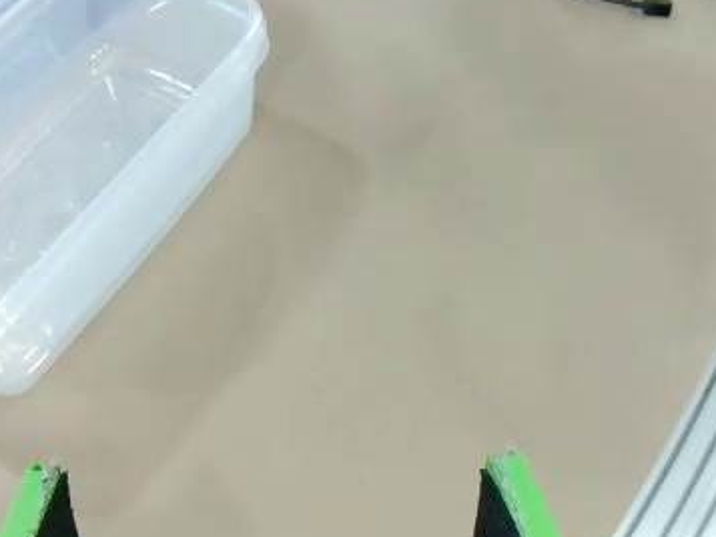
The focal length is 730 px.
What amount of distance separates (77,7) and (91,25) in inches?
1.04

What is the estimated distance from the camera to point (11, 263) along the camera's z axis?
1.618ft

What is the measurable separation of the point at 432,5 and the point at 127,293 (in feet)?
1.267

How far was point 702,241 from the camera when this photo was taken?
0.541m

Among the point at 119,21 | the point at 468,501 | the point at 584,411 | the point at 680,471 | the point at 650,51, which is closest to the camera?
the point at 468,501

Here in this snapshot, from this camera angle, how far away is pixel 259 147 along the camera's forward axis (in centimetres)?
56.3

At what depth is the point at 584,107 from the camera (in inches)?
23.60

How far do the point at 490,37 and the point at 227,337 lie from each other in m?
0.365

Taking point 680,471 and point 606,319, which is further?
point 680,471

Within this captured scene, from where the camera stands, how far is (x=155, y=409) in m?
0.457

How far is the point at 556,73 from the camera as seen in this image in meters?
0.617

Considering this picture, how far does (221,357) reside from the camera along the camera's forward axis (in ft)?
1.564

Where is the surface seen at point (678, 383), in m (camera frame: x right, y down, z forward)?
(0.230, 0.080, 0.482)

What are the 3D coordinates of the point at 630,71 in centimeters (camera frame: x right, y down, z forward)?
(25.4, -18.1, 62.5)

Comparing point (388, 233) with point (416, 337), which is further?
point (388, 233)

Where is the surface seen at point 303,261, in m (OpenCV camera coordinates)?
(-0.038, -0.005, 0.514)

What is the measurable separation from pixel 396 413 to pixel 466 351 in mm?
66

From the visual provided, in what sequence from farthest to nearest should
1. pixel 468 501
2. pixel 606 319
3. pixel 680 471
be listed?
pixel 680 471 → pixel 606 319 → pixel 468 501

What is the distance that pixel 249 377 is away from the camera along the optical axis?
18.56 inches

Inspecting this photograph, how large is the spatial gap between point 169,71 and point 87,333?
232 millimetres

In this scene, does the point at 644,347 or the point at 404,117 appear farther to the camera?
the point at 404,117

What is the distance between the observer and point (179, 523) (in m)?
0.421

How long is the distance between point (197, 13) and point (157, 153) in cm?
14.8
